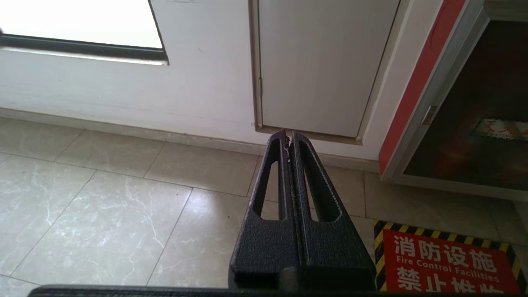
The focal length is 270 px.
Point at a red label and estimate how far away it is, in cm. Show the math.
Position in the image: (431, 264)
Edges: (385, 260), (508, 263)
Size in the image = √((508 − 385)² + (263 − 260)²) = 123 px
Physical size ≈ 51.9 cm
Distance from the camera = focal length × physical size ÷ size in the image = 270 × 51.9 ÷ 123 = 113.9 cm
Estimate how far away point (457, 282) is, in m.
1.08
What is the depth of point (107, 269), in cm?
113.7
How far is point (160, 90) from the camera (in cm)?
136.9
